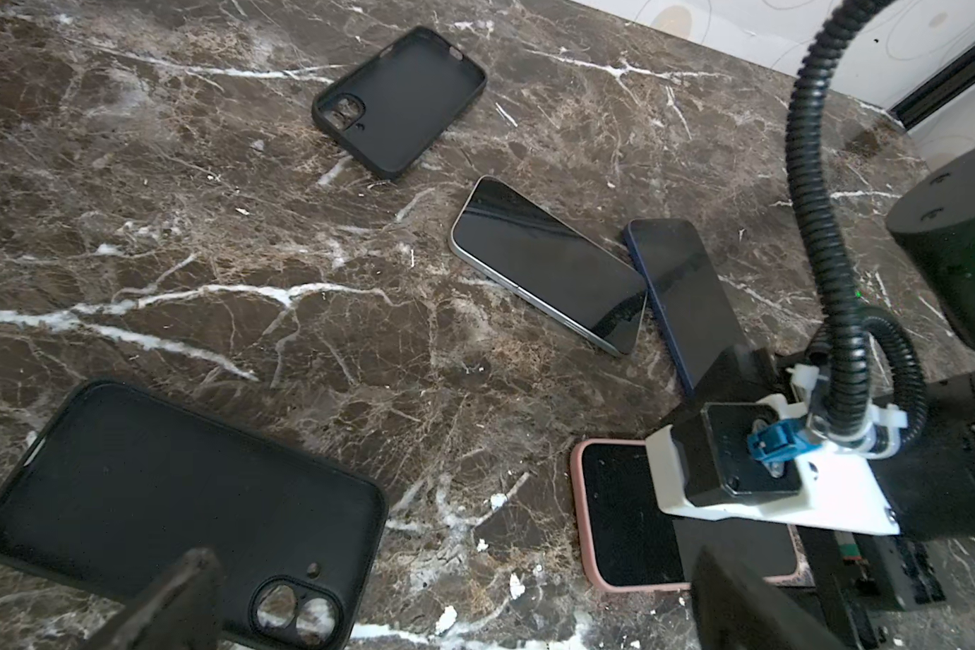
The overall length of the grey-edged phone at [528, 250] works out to 6in.
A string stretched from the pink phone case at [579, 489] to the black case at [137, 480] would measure 8in.
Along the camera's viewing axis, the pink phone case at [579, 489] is 10in out.
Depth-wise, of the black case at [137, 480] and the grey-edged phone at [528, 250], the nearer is the black case.
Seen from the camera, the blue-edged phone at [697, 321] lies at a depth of 14in.
